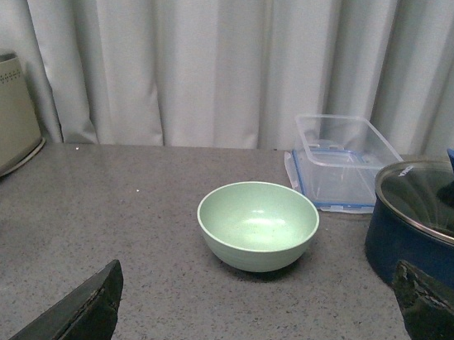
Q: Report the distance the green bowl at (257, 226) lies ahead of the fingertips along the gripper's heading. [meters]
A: Approx. 0.272m.
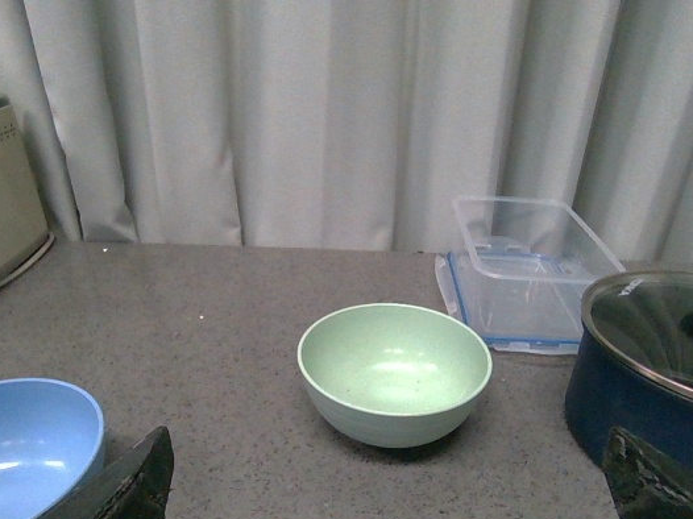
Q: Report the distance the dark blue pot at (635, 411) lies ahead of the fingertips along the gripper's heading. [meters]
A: Approx. 0.169m.
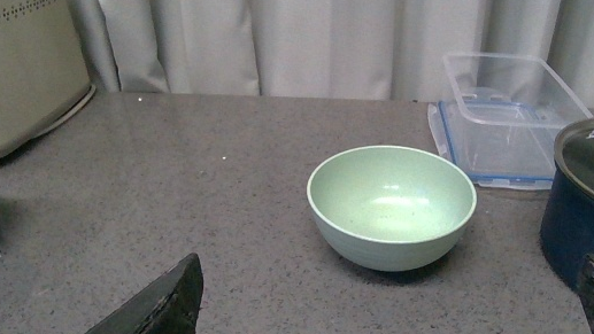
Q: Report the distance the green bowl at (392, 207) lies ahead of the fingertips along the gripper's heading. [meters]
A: Approx. 0.272m.
